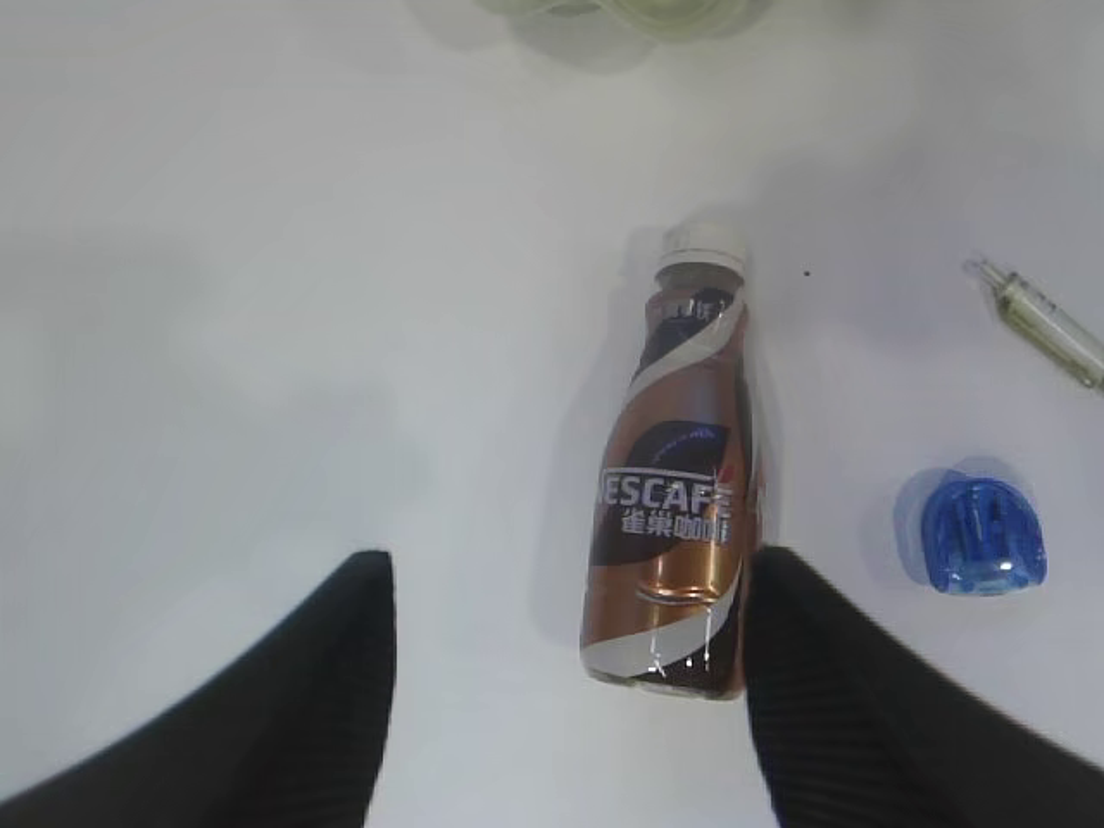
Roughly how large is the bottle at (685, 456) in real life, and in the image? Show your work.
Actual span ≈ 16.2 cm
Endpoints: (659, 690), (711, 224)
Apparent span = √((711 - 659)² + (690 - 224)²) = 469 px
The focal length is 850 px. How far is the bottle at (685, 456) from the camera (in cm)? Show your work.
Distance from the camera = focal length × actual span / apparent span = 850 × 16.2 / 469 = 29.4 cm
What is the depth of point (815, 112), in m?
0.346
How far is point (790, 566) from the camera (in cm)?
11.0
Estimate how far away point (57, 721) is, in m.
0.346
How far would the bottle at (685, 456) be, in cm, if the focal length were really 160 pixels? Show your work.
Distance from the camera = focal length × actual span / apparent span = 160 × 16.2 / 469 = 5.5 cm
